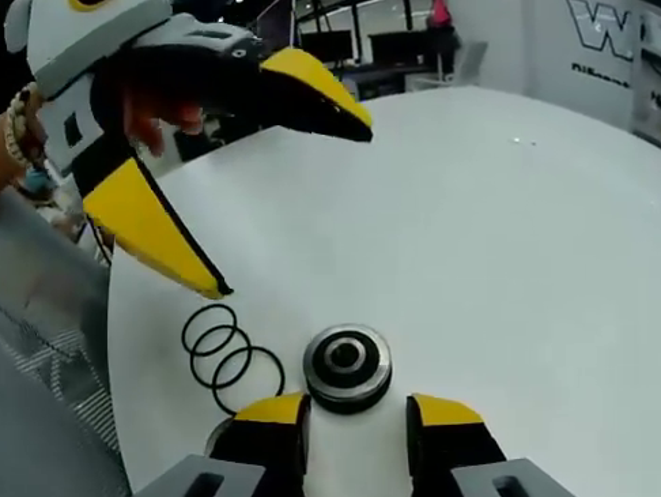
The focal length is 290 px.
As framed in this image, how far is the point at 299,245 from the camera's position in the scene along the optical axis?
23.5 cm

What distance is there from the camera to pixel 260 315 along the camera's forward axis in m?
0.184

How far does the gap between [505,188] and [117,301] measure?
0.406m

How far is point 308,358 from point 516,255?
0.163 metres

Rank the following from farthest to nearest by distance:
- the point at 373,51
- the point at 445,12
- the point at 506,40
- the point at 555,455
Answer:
the point at 373,51 → the point at 445,12 → the point at 506,40 → the point at 555,455

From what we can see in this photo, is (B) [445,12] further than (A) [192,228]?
Yes

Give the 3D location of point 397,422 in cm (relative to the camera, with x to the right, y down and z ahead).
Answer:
(3.0, 8.2, 11.5)

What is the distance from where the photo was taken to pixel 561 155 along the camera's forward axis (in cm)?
30.5

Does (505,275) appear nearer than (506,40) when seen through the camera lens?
Yes

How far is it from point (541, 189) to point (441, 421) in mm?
280

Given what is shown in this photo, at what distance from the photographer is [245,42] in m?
0.098

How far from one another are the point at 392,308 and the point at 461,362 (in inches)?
2.15

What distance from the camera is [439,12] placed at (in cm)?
148.9

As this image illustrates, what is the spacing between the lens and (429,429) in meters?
0.072

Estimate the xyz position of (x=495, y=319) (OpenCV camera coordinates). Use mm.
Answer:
(97, 42, 146)

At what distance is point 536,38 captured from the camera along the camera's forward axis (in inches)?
44.80

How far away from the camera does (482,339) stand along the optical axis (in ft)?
0.454
